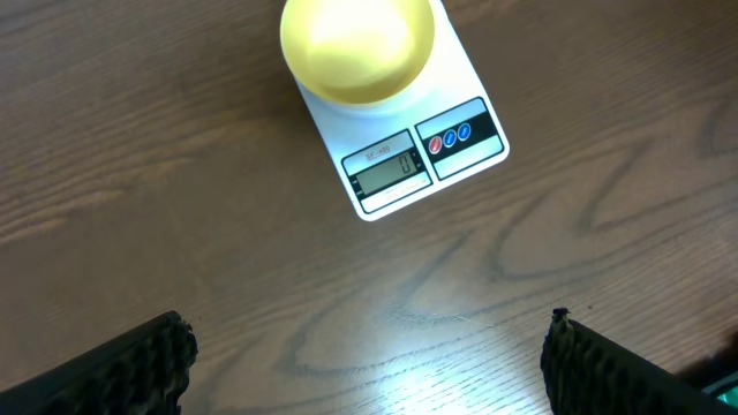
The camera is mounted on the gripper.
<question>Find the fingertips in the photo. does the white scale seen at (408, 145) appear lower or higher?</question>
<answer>higher</answer>
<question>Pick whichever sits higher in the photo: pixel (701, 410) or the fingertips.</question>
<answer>the fingertips</answer>
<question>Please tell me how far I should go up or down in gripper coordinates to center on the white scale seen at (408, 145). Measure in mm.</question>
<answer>26 millimetres down</answer>
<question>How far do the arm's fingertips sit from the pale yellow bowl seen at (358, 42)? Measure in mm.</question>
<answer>286 millimetres</answer>
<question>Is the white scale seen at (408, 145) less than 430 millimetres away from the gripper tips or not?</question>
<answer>yes</answer>
